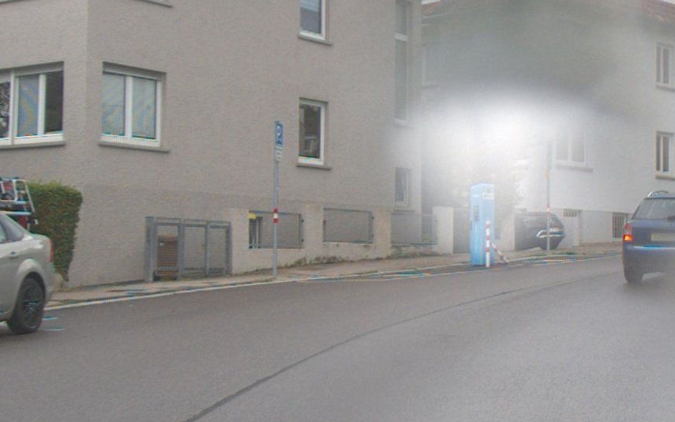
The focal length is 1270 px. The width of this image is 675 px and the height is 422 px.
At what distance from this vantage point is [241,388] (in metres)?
9.77

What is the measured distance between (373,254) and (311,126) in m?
4.53

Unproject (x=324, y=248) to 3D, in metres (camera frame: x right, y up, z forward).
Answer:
(-0.30, -0.84, 30.26)

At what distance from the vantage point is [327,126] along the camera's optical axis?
32.1 m

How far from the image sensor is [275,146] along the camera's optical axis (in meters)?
30.3

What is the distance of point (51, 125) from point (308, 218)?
6.63 m

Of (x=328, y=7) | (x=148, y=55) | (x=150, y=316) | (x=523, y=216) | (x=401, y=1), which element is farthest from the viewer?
(x=523, y=216)

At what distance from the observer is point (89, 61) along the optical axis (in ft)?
85.0

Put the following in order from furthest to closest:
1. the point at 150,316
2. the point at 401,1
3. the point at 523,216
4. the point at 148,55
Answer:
1. the point at 523,216
2. the point at 401,1
3. the point at 148,55
4. the point at 150,316

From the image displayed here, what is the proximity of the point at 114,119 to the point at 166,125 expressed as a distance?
1392 mm

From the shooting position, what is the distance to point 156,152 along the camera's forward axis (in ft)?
89.8

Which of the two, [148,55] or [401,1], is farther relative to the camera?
[401,1]

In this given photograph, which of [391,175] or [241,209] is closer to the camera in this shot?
[241,209]

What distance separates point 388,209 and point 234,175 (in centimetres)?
493

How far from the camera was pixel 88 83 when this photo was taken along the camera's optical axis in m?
25.9

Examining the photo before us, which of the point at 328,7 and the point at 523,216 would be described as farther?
the point at 523,216

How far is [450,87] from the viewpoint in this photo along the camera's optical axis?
37.0 m

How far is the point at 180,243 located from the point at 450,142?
502 inches

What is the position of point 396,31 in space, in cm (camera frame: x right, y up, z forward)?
(160, 463, 3437)

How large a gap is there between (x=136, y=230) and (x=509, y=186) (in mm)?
13272

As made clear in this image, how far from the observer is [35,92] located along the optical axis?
27239 mm

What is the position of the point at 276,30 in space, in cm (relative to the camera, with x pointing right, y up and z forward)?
(-145, 411, 3047)

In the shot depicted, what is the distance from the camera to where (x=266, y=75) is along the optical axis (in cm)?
3015
